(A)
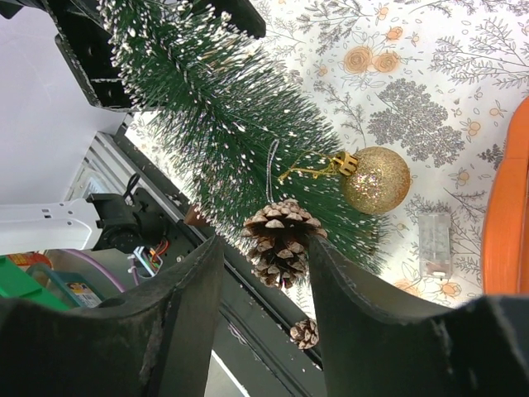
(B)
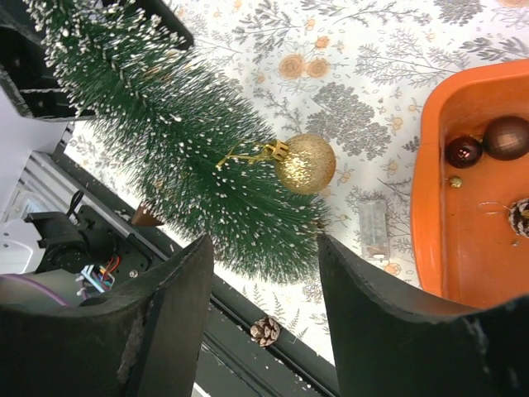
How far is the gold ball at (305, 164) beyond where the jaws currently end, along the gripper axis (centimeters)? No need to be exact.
6 cm

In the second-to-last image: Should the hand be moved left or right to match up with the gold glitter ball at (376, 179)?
Right

